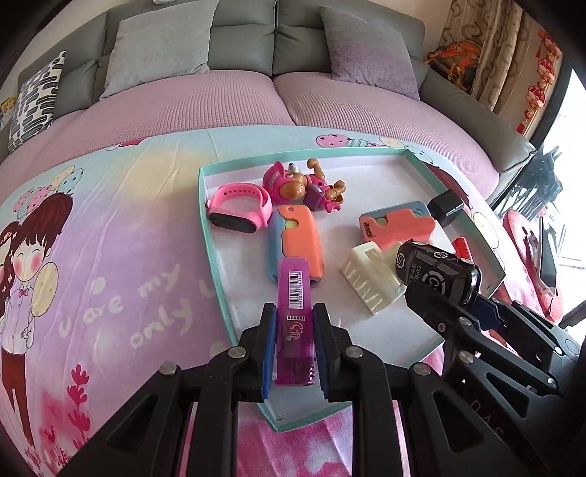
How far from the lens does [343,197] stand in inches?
8.78

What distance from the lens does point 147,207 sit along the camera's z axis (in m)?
0.20

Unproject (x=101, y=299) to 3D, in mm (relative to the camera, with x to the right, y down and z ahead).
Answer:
(-169, 41, 143)

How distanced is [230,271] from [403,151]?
0.951 ft

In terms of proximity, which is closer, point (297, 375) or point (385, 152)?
point (297, 375)

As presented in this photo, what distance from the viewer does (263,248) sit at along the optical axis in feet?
0.62

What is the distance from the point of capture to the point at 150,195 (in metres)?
0.21

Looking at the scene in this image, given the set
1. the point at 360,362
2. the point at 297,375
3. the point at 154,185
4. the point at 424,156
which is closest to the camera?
the point at 360,362

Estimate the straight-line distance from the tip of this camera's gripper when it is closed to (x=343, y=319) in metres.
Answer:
0.05

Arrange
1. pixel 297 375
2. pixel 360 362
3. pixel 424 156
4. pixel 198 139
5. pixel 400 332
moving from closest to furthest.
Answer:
pixel 360 362
pixel 297 375
pixel 400 332
pixel 198 139
pixel 424 156

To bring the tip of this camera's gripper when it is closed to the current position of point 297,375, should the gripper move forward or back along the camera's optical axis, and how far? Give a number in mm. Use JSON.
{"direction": "back", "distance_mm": 27}

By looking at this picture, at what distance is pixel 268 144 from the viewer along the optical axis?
0.28m

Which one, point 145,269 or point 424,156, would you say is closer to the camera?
point 145,269

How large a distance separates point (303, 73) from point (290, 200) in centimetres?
72.9

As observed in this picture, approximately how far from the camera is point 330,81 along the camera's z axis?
555mm

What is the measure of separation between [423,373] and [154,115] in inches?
20.83

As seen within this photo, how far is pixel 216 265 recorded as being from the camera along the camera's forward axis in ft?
0.54

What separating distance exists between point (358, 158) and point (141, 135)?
0.37 metres

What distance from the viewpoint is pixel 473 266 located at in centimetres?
10.3

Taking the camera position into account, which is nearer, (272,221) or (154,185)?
(272,221)

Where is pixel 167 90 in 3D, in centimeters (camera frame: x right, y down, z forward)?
(-32.2, -41.9, 40.2)

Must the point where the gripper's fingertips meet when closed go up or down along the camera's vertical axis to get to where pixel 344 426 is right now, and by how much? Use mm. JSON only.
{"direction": "down", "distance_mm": 87}

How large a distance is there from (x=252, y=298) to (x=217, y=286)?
0.03 metres

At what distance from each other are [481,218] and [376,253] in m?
0.26

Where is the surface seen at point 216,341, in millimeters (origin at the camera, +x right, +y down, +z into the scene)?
(-54, 64, 147)

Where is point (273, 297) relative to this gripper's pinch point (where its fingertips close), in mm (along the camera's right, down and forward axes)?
(-13, -1, 37)

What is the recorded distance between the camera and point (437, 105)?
0.69 meters
